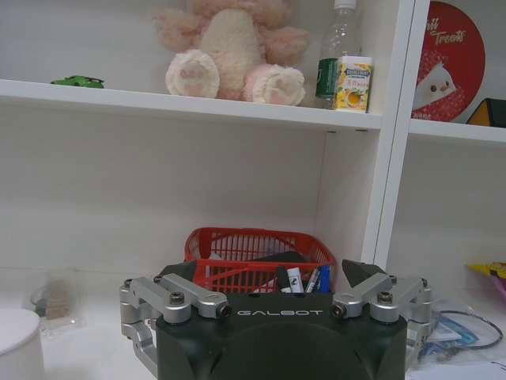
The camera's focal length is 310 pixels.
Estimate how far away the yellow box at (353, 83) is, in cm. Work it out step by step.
Real size ≈ 4.5 cm
Edges: (336, 82), (369, 85)
Apparent size = √((369 - 336)² + (85 - 82)²) = 33 px
Distance = focal length · real size / apparent size = 310 · 4.5 / 33 = 42.3 cm
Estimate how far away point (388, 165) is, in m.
0.411
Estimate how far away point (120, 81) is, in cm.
59.0
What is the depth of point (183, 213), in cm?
64.2
